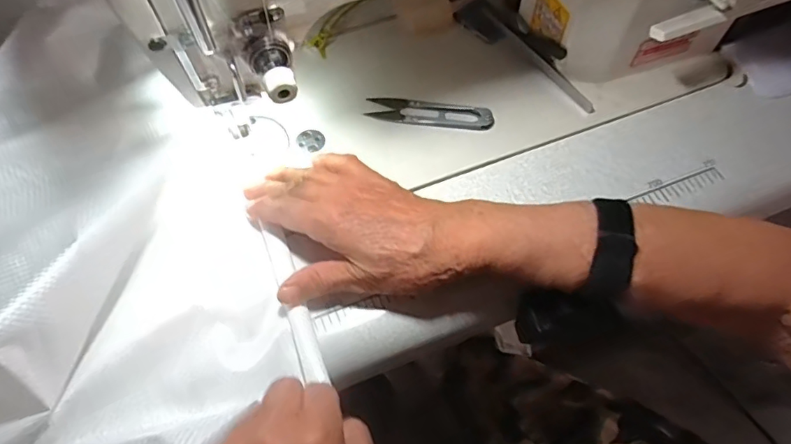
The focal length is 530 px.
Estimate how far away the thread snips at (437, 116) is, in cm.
42.0
